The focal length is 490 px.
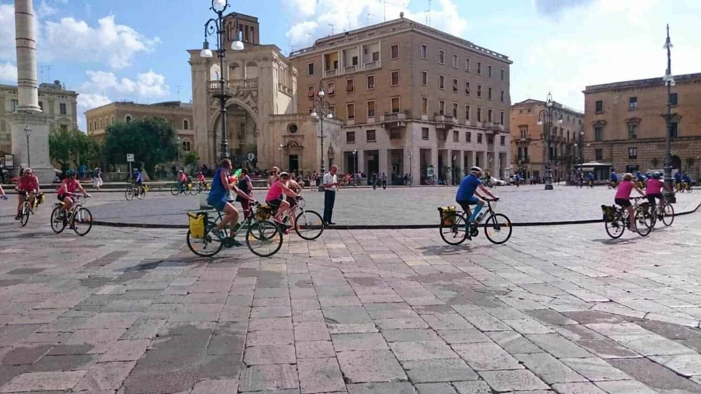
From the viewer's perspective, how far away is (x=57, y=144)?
198 feet

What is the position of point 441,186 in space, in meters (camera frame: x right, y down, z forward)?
(8.61, -0.96, 46.16)

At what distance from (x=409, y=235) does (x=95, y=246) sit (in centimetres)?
672

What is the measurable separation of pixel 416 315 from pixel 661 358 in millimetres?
2165

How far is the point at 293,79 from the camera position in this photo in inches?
2360

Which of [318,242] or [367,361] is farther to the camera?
[318,242]

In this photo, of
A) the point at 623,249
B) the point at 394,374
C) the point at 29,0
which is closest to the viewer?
the point at 394,374

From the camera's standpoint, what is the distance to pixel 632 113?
2464 inches

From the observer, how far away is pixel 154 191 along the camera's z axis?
3341cm

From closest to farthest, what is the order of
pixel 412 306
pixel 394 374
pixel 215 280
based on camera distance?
pixel 394 374 → pixel 412 306 → pixel 215 280

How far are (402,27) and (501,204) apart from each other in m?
33.9

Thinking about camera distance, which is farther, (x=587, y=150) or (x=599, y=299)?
(x=587, y=150)

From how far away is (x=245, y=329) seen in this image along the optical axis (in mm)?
4688

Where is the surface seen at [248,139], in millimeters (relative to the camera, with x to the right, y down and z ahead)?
(-11871, -6676, 56719)

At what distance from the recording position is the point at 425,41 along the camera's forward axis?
50.4m

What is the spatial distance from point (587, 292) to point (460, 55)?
52.2 m

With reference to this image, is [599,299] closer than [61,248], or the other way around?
[599,299]

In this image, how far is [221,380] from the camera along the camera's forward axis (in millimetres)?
3535

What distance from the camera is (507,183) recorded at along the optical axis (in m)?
55.6

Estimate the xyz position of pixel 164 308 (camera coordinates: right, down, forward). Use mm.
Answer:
(-2046, 1231, 5383)

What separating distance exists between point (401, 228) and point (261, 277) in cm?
627

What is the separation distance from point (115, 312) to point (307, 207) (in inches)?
546

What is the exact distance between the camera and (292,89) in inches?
2335
